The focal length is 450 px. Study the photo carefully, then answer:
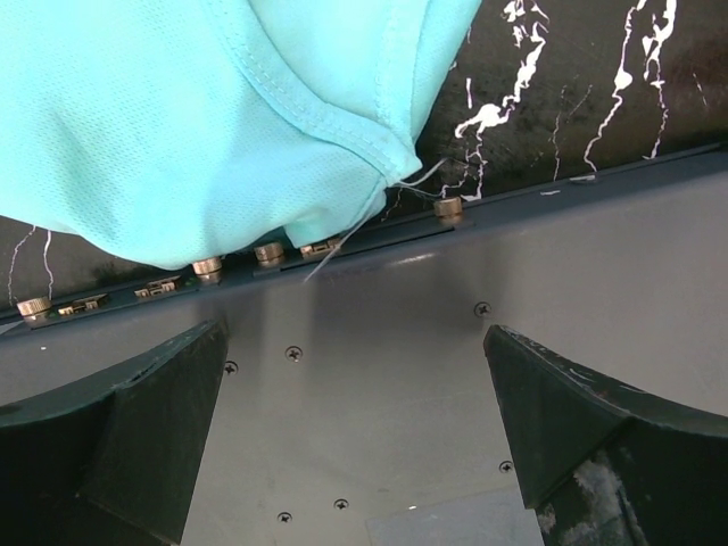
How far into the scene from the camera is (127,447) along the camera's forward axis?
0.276ft

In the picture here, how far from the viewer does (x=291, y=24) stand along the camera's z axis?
0.495 ft

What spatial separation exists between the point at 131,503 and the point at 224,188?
9.7 centimetres

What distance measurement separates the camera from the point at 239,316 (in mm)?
151

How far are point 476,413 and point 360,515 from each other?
0.06m

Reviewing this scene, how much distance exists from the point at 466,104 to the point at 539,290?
0.08m

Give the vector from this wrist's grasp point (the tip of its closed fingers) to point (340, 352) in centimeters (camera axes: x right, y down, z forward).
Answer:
(-0.7, 0.7, 0.8)

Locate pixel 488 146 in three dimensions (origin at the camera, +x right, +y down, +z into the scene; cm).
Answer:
(5.1, -5.4, 18.2)

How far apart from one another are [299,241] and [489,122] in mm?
92

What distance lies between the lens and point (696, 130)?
0.605 feet

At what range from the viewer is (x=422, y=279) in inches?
5.92

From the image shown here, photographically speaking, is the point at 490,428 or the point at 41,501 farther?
the point at 490,428

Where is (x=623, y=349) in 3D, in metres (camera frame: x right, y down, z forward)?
(0.095, 0.027, 0.162)

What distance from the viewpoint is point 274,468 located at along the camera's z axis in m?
0.17

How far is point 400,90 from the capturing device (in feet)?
0.51

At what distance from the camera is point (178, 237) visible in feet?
0.49

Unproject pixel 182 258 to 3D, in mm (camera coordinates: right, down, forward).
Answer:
(-63, -6, 153)

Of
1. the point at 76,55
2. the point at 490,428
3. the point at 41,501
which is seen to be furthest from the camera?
the point at 490,428

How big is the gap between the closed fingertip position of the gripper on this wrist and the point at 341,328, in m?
0.008

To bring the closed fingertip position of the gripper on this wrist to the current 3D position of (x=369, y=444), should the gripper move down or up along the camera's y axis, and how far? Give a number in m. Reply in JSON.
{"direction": "down", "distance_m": 0.044}

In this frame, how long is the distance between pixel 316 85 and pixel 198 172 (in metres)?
0.05

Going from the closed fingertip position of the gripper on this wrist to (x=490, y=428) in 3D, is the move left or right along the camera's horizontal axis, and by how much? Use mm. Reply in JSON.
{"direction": "right", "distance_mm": 50}

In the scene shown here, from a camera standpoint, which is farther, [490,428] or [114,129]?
[490,428]

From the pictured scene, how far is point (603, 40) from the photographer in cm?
17.3

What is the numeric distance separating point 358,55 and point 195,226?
82 millimetres

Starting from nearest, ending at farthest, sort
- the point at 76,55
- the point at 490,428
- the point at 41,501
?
the point at 41,501
the point at 76,55
the point at 490,428

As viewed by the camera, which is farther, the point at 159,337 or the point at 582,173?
the point at 582,173
